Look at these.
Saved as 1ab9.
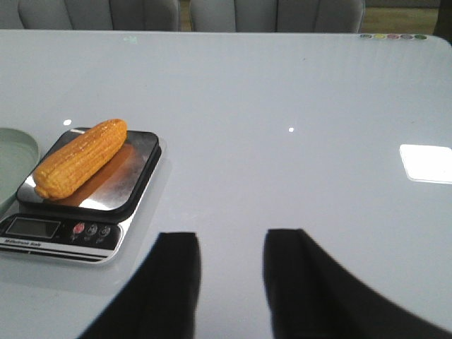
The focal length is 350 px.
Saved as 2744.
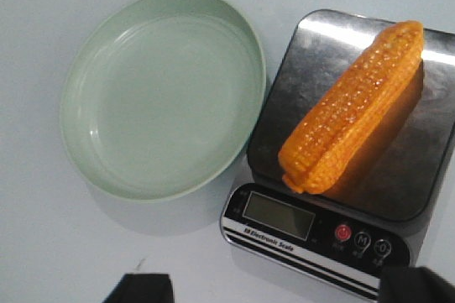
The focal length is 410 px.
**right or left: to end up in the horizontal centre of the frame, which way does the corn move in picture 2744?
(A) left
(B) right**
A

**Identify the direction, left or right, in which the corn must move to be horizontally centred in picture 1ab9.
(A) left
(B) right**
B

